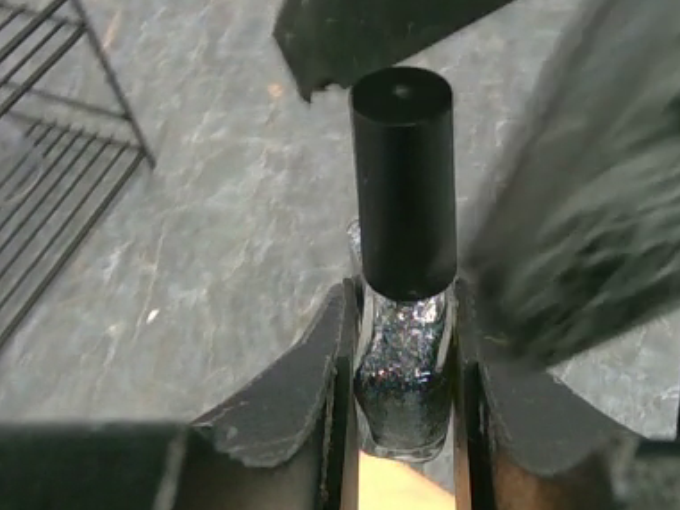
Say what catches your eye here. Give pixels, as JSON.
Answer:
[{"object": "small glass nail-polish bottle", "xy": [404, 380]}]

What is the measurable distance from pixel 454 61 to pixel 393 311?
551mm

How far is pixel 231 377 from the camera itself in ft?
1.540

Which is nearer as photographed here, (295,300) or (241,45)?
(295,300)

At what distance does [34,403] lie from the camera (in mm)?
471

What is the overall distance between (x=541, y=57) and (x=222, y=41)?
29.6 centimetres

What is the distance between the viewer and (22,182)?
56.7cm

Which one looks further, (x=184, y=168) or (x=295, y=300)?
(x=184, y=168)

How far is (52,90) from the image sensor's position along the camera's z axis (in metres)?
0.631

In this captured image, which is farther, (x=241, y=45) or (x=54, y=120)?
(x=241, y=45)

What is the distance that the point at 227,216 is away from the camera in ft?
1.779

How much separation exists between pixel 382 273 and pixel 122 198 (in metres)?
0.484

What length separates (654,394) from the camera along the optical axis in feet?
1.428

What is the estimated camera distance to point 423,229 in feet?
0.340

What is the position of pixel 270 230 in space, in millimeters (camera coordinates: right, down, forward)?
(-51, -19, 532)

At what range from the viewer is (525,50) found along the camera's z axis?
2.045 feet

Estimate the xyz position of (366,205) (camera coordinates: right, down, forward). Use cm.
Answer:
(0.4, -0.7, 10.4)

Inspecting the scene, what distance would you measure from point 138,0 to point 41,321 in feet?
1.161
